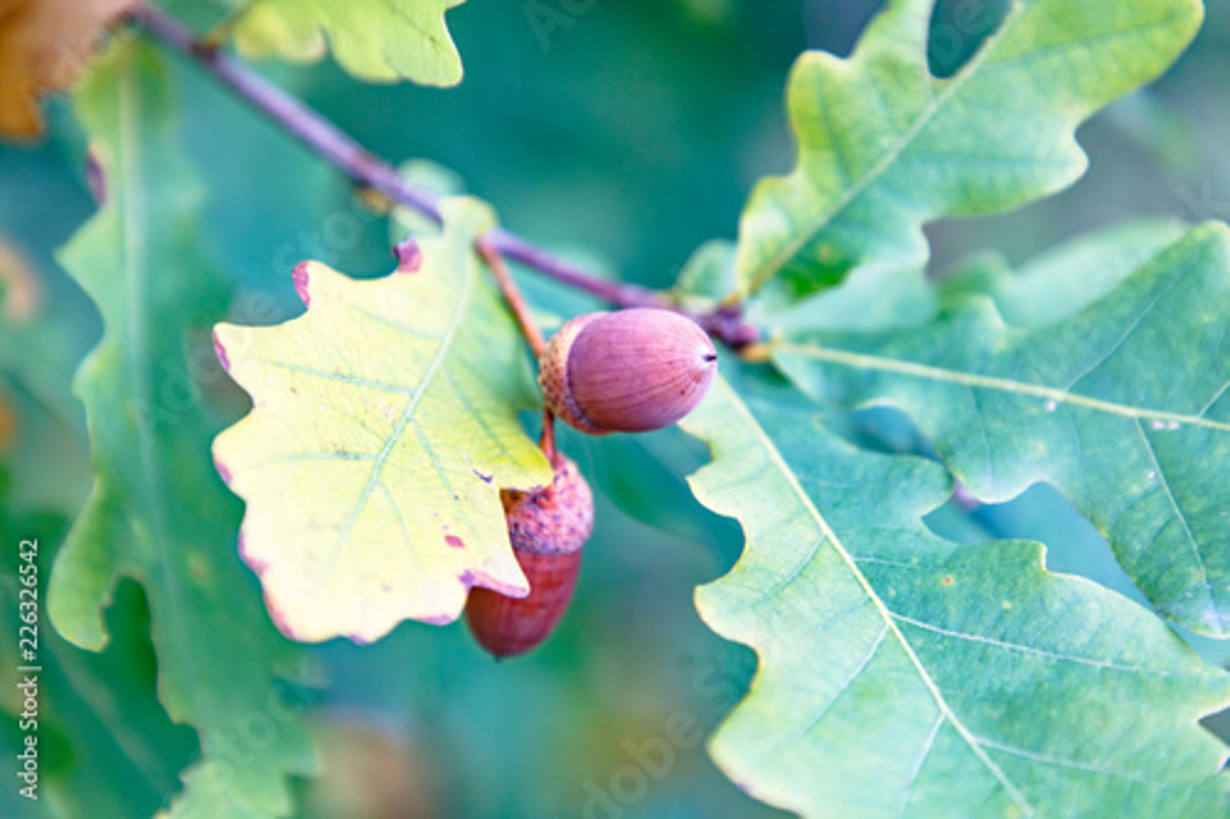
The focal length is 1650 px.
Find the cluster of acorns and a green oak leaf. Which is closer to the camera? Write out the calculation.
Cluster of acorns: at (596, 404), depth ≈ 20.8 cm
Green oak leaf: at (168, 456), depth ≈ 26.1 cm
Comparison: 20.8 < 26.1
Closer: cluster of acorns
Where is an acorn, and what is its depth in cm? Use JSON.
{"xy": [539, 561], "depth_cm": 21.4}
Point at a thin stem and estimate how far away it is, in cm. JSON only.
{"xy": [512, 296], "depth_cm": 23.1}
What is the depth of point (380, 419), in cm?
19.2
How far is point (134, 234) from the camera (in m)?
0.27
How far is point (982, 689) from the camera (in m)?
0.19
